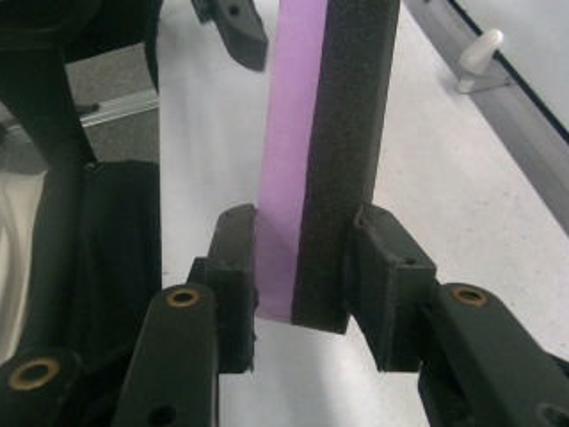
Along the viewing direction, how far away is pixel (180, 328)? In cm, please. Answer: 6.0 cm.
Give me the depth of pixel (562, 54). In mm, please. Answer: 179 mm.
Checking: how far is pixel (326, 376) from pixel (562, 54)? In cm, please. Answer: 17.8 cm.
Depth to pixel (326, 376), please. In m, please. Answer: 0.162 m.
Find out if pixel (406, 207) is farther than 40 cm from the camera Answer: No.
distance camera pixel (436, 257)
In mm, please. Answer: 182 mm.
